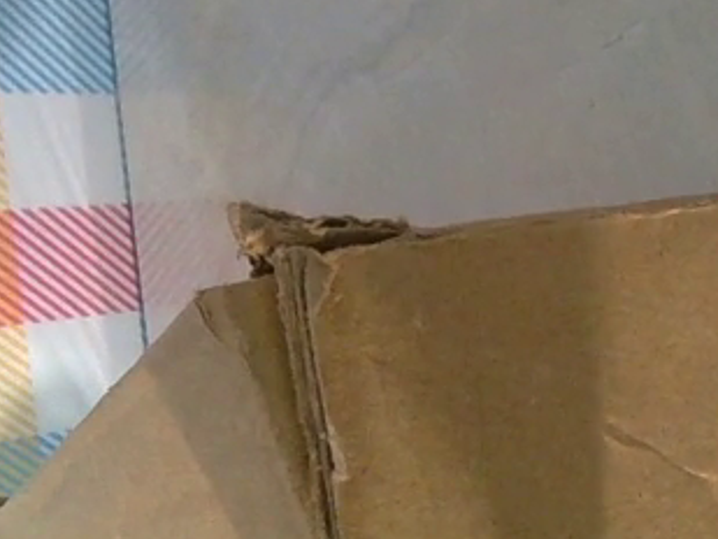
Prompt: Depth order question: does the point at column 417, row 247 come after the point at column 672, row 128 going away from the camera?
Response: No

Prompt: Need depth of the box at column 661, row 428 from the camera. (in m)
Response: 0.109 m

Prompt: Distance from camera: which is greater, the point at column 628, row 268 or the point at column 110, row 335?
Response: The point at column 110, row 335

Prompt: What's the z-distance of the point at column 233, row 52 from the camera? (in m)
Response: 0.480 m

Prompt: Distance, the point at column 233, row 52 to the box at column 661, row 428? (in m)
Response: 0.406 m

Prompt: What's the z-distance of the point at column 568, row 379 from the camera? (in m)
Response: 0.104 m

Prompt: Calculate the distance from the point at column 417, row 247 to the point at column 628, row 268. (in m)
Response: 0.030 m

Prompt: What's the distance to the point at column 584, row 489 from the camera position? (in m)
Response: 0.102 m

